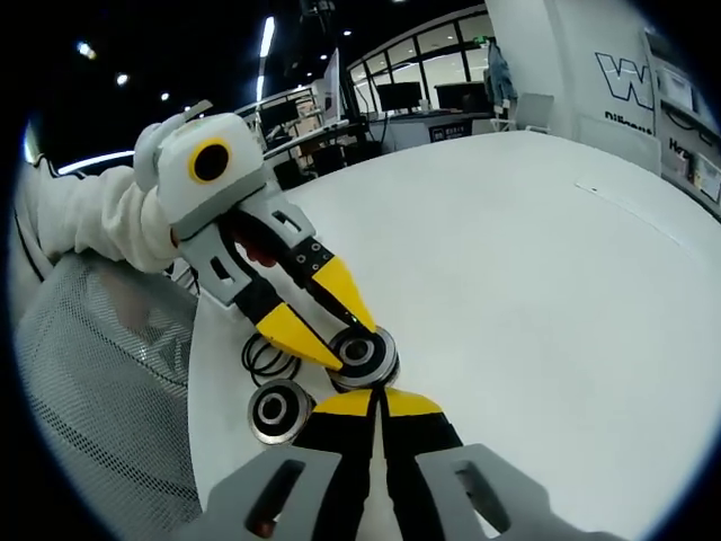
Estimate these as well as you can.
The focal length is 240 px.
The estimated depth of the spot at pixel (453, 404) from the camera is 0.11 metres.
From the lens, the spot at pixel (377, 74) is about 3.82 metres away.
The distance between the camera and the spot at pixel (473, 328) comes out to 0.14 metres.
